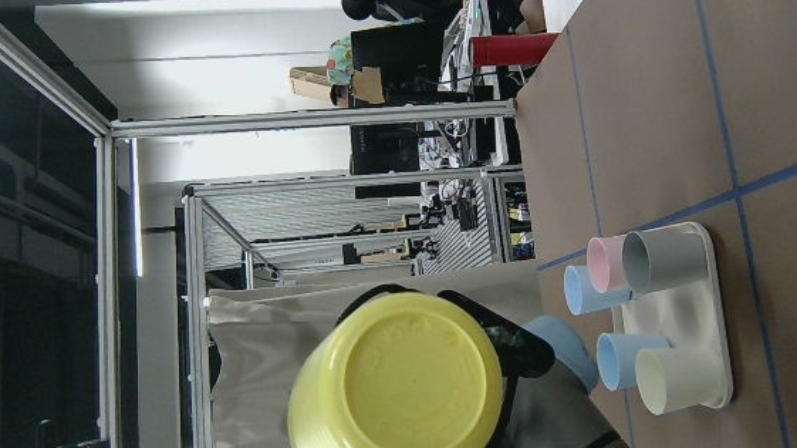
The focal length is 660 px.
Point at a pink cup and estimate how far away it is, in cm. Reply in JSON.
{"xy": [604, 249], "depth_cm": 87.0}
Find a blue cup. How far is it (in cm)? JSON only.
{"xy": [583, 299], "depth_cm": 96.3}
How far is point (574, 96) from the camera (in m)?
1.172
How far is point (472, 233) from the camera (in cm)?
236.2
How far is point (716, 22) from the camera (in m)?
0.718
